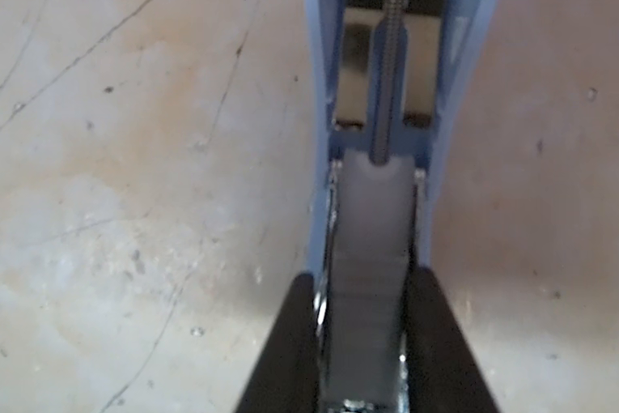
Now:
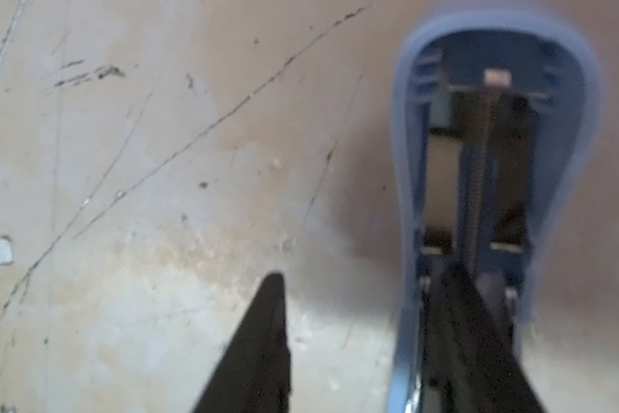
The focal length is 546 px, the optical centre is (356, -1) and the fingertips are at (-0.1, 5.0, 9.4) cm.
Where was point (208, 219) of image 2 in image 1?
[115, 125]
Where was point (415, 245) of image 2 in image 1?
[327, 122]
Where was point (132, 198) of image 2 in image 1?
[32, 110]
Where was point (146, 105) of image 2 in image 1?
[44, 10]
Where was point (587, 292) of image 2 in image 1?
[495, 164]
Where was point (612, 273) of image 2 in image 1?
[518, 143]
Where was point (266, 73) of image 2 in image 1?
out of view
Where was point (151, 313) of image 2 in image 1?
[59, 228]
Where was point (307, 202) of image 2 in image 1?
[217, 100]
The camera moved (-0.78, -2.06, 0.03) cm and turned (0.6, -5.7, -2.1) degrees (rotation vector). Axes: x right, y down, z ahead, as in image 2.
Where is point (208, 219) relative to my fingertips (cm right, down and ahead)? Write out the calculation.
Match in image 1: (115, 125)
Lens distortion: small
Without the rotation = (115, 125) rotated by (-0.6, 5.7, 2.1) degrees = (173, 119)
Disparity in y = 119 - 219 = -100 px
Pixels from centre = 119 - (-1) = 120 px
Depth = (focal length * move down - pixels from centre * move ahead) / disparity = (546 * (-2.06) - 120 * 0.03) / (-100) = (-1124.76 - 3.6) / (-100) = -1128.36 / (-100) = 11.3 cm
Right of the camera ~ -3.0 cm
Down from the camera ~ 4.2 cm
From the fingertips = (right, down, depth) - fingertips = (-3.0, 4.2, 11.3) - (-0.1, 5.0, 9.4) = (-2.9, -0.8, 1.9) cm
Would the fingertips close on that exact spot? no
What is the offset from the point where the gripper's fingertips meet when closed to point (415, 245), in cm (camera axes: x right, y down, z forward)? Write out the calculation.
Match in image 1: (327, 122)
Lens distortion: small
Without the rotation = (327, 122) rotated by (-0.6, 5.7, 2.1) degrees = (377, 128)
Disparity in y = 128 - 245 = -117 px
Pixels from centre = 128 - (-1) = 129 px
Depth = (focal length * move down - pixels from centre * move ahead) / disparity = (546 * (-2.06) - 129 * 0.03) / (-117) = (-1124.76 - 3.87) / (-117) = -1128.63 / (-117) = 9.6 cm
Right of the camera ~ 1.0 cm
Down from the camera ~ 4.0 cm
From the fingertips = (right, down, depth) - fingertips = (1.0, 4.0, 9.6) - (-0.1, 5.0, 9.4) = (1.1, -1.0, 0.2) cm
Would the fingertips close on that exact spot? maybe
